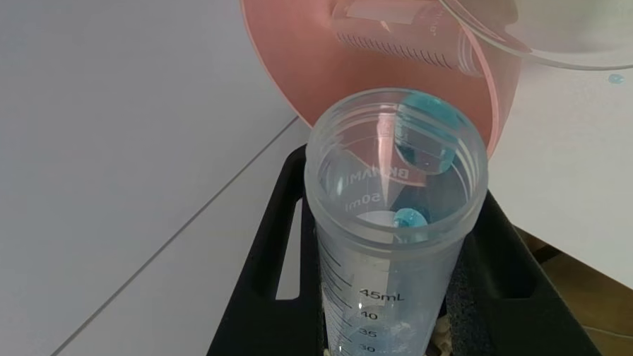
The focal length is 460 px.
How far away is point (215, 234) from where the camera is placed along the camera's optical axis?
1.437 feet

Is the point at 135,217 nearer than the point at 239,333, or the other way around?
the point at 239,333

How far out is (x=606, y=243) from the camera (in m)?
0.30

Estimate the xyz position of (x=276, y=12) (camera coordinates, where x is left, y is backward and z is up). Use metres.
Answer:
(0.022, -0.256, 0.093)

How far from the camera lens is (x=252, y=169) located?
1.438 ft

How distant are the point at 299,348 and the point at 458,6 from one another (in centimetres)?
9.7

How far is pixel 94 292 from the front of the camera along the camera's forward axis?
35.3 cm

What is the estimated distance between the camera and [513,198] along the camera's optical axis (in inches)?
13.51

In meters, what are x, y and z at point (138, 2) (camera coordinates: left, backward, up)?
(0.103, -0.269, 0.102)

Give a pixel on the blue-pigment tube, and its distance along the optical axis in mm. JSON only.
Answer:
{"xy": [389, 234], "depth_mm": 85}

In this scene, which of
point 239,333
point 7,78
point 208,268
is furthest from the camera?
point 208,268

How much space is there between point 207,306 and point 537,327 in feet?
1.49

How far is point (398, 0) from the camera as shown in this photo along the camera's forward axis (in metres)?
0.23

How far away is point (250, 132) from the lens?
1.343 ft

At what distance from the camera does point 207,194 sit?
0.40 metres

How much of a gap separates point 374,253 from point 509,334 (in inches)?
1.12

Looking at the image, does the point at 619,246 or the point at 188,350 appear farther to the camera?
the point at 188,350

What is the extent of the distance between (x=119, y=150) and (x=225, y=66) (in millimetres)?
99
